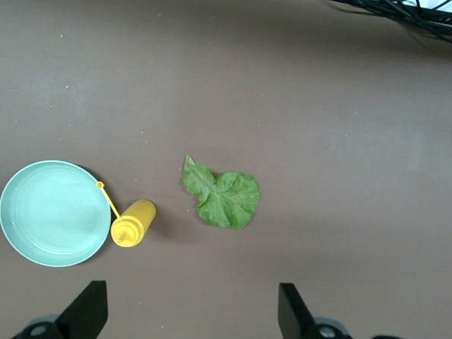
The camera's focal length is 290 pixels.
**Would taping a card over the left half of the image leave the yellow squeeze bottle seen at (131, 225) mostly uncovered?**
no

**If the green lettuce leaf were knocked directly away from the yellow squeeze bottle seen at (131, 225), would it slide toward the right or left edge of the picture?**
right

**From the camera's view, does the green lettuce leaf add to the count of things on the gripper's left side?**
no

